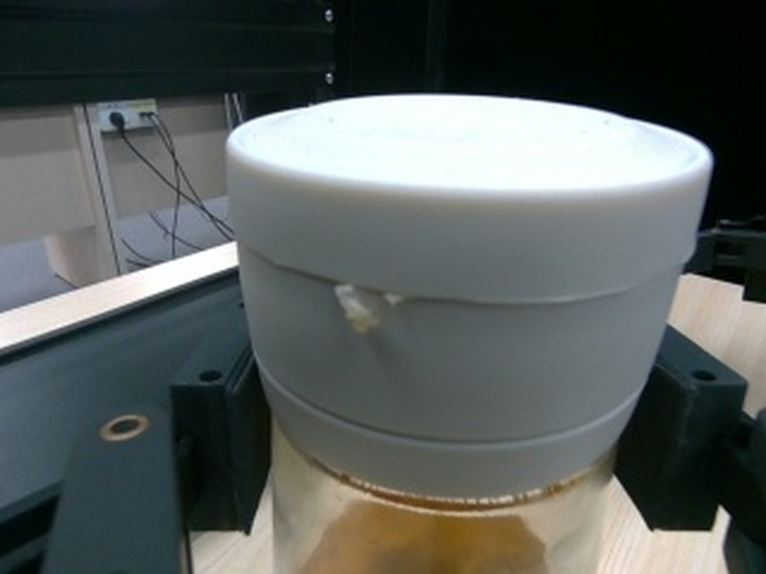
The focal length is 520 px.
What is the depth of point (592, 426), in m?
0.059
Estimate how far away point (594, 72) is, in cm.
99.1
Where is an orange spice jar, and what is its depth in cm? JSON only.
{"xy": [456, 359], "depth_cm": 4.9}
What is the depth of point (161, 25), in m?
0.341
